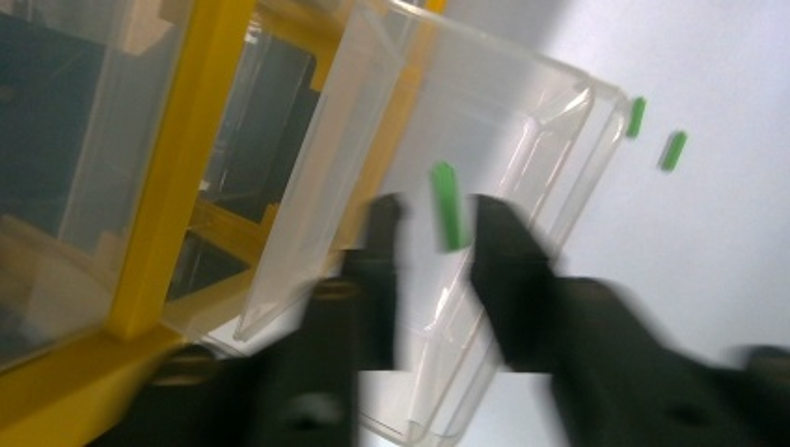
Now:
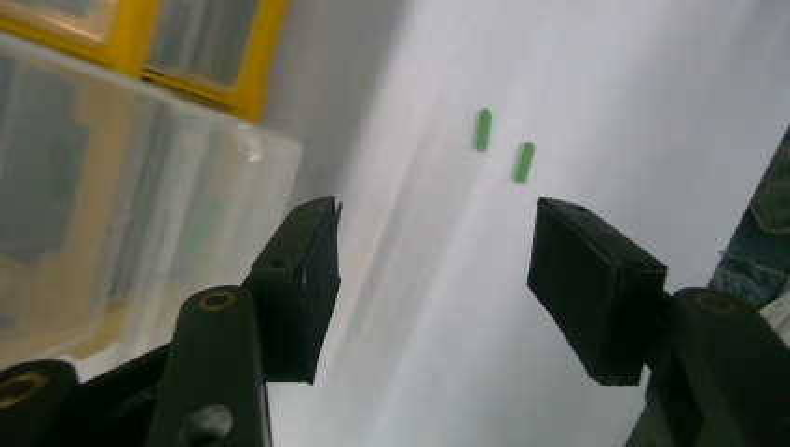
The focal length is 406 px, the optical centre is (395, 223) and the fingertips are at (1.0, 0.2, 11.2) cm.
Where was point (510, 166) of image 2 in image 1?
[658, 154]
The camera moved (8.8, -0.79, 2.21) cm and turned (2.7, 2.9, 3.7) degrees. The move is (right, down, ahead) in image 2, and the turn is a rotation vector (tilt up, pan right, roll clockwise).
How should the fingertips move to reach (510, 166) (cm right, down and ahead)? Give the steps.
Match in image 1: (658, 154)
Lens distortion: small
Corrected for the turn = (658, 154) rotated by (-2.7, -2.9, -3.7) degrees = (624, 160)
Shift in x = 624 - 510 = 114 px
Pixels from centre = 624 - 395 = 229 px
Depth = (focal length * move right - pixels from centre * move ahead) / shift = (406 * 8.8 - 229 * 2.21) / 114 = (3572.8 - 506.09) / 114 = 3066.71 / 114 = 26.9 cm
Right of the camera = (x - centre x) * depth / focal length = (510 - 395) * 26.9 / 406 = 7.6 cm
Down from the camera = (y - centre y) * depth / focal length = (166 - 223) * 26.9 / 406 = -3.8 cm
Offset = (right, down, depth) - fingertips = (7.6, -3.8, 26.9) - (1.0, 0.2, 11.2) = (6.6, -4.0, 15.7) cm
Between the fingers? no
